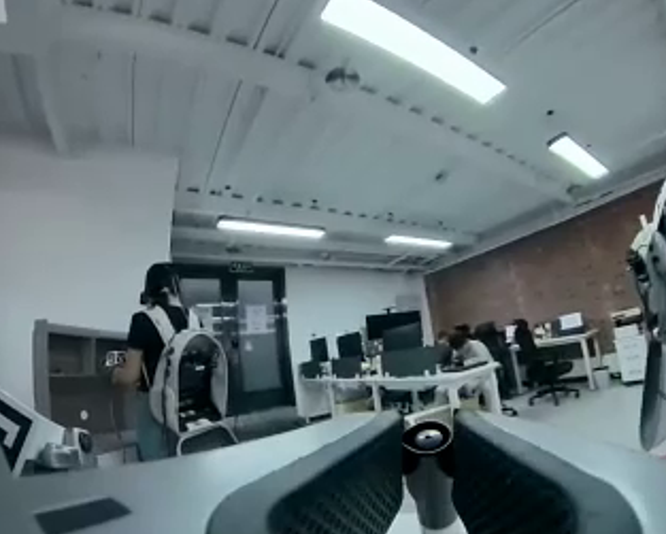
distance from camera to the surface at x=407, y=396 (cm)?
346.0 cm
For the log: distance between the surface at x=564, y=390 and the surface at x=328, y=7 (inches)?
170.9 in
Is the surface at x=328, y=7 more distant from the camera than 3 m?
nope
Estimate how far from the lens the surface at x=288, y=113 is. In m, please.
2.465 m
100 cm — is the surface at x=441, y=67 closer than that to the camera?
nope
